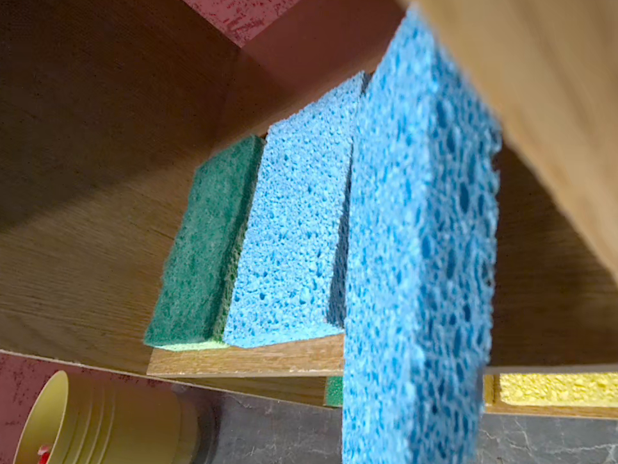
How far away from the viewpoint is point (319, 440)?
402 mm

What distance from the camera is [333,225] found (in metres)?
0.187

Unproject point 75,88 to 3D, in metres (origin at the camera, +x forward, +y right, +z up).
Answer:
(0.318, -0.138, 0.081)

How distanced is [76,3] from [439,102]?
316mm

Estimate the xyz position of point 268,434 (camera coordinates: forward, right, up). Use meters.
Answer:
(0.463, -0.041, -0.201)

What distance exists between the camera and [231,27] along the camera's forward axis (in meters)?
0.643

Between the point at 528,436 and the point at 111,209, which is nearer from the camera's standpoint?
the point at 528,436

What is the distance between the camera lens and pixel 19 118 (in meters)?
0.298

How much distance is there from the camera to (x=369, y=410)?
100mm

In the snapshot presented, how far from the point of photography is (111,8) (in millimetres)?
340

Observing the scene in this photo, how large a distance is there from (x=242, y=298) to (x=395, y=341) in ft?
0.474

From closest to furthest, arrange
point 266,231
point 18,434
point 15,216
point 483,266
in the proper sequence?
1. point 483,266
2. point 266,231
3. point 15,216
4. point 18,434

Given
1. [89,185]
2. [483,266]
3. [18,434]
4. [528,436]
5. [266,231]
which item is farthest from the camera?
[18,434]

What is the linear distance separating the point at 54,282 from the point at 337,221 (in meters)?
0.192

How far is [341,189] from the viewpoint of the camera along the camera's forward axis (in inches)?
7.56

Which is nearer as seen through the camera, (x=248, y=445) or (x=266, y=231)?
(x=266, y=231)

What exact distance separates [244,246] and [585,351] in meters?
0.174

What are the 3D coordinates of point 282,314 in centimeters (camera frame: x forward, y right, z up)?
(19.4, -1.0, -3.4)

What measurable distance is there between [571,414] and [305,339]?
0.176 metres

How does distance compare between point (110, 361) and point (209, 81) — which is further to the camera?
point (209, 81)

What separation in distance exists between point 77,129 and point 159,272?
0.310 feet

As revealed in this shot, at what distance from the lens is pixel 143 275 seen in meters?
0.322

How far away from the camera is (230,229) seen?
24.9cm
